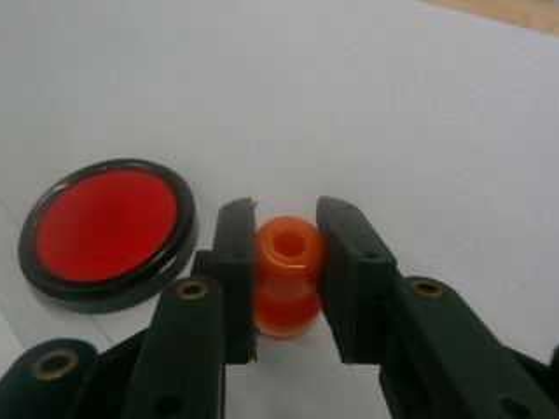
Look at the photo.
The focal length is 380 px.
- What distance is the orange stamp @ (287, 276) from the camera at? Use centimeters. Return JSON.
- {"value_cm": 9.0}
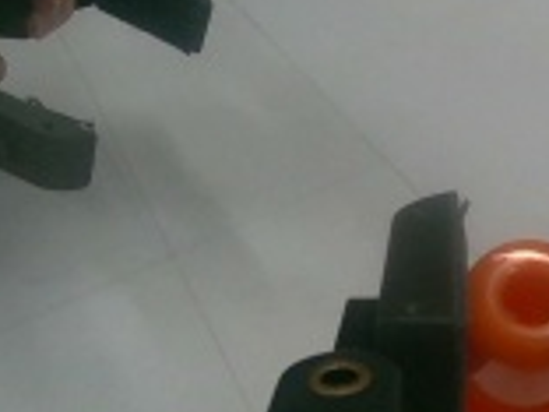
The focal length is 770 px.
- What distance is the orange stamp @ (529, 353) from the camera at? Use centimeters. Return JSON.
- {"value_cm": 8.6}
